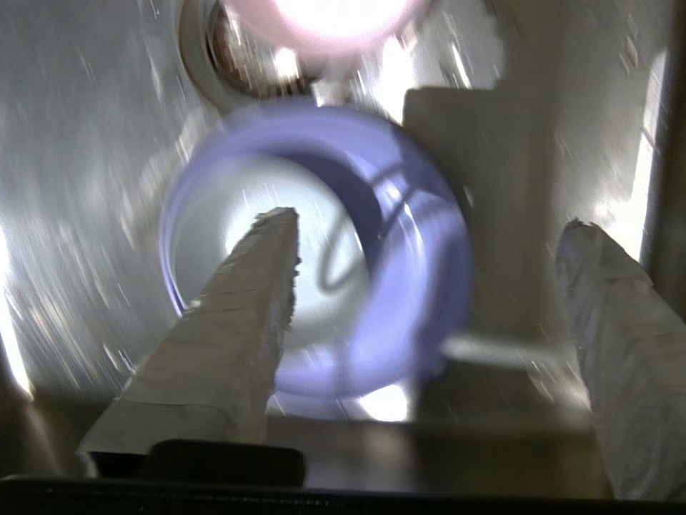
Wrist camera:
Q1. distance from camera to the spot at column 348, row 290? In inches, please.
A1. 12 in

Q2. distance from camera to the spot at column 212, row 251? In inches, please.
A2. 13 in

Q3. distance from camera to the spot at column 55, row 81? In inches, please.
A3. 13 in

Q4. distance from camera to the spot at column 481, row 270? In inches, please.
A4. 12 in

